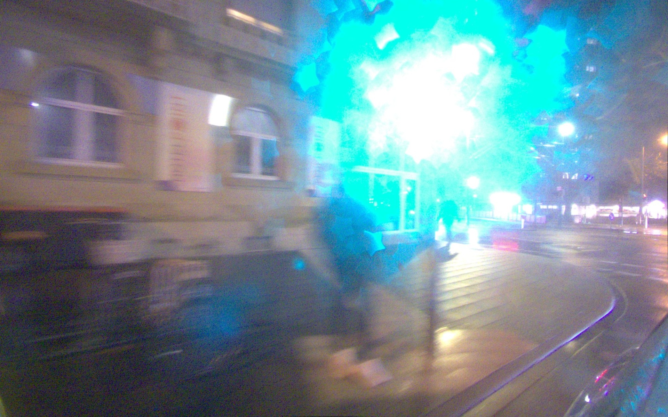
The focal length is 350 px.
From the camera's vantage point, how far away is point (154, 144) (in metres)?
7.15

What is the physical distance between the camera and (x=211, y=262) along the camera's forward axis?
7.45 metres

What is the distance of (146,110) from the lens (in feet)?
23.2

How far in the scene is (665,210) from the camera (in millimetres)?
66567

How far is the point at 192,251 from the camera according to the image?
7.69 metres

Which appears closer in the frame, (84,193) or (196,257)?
(84,193)

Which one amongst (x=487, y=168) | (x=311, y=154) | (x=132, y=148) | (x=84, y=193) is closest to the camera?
(x=84, y=193)

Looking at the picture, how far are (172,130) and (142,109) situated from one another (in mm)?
677

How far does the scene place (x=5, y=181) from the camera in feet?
18.8

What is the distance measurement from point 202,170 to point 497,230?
19.9 m

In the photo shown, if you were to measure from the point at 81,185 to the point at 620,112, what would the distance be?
67058 millimetres

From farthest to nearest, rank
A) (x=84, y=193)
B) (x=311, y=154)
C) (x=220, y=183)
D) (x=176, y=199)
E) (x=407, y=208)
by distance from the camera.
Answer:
1. (x=407, y=208)
2. (x=311, y=154)
3. (x=220, y=183)
4. (x=176, y=199)
5. (x=84, y=193)

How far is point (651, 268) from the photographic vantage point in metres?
8.88

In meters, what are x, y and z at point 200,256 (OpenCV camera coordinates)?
(-2.85, 1.12, 7.62)

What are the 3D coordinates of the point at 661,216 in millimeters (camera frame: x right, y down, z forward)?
(59482, 2040, 61895)

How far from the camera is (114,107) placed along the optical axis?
22.6 ft

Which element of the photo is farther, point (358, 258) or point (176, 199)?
point (358, 258)

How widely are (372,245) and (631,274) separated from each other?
640 cm

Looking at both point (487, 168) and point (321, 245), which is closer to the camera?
point (321, 245)

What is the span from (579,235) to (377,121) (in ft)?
65.4

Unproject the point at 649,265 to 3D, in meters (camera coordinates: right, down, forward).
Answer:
(8.76, 1.61, 9.44)

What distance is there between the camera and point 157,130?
283 inches

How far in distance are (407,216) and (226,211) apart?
8.17 m
